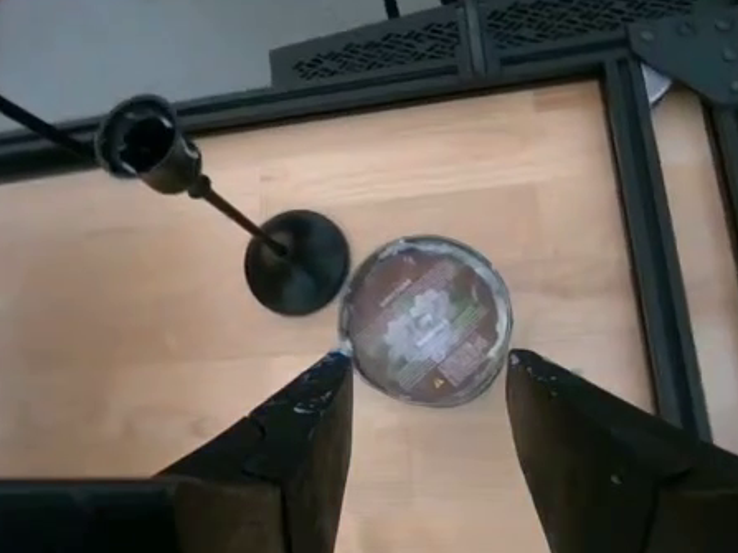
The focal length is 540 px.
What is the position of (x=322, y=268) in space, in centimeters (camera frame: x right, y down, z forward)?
(-2.9, -0.5, 33.6)

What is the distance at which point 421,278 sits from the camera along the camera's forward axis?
9.91 inches

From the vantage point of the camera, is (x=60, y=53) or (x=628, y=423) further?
(x=60, y=53)

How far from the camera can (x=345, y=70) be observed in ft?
1.171

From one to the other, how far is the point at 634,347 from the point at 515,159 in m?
0.132

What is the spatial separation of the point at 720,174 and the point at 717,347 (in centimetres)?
10.0

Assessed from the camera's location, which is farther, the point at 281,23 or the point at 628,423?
the point at 281,23

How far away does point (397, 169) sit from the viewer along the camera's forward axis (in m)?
0.347

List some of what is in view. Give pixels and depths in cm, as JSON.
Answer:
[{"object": "silvery-grey jar", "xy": [426, 322], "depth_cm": 24.5}]

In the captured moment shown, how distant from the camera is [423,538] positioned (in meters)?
0.296

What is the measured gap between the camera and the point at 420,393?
0.240 m

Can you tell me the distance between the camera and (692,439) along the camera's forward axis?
0.066 m

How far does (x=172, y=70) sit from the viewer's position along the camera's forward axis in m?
1.505

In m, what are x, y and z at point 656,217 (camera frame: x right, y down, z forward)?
(0.161, -0.033, 0.296)

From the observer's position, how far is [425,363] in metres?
0.241

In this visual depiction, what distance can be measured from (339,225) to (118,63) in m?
1.516

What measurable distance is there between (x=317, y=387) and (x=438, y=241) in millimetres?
177
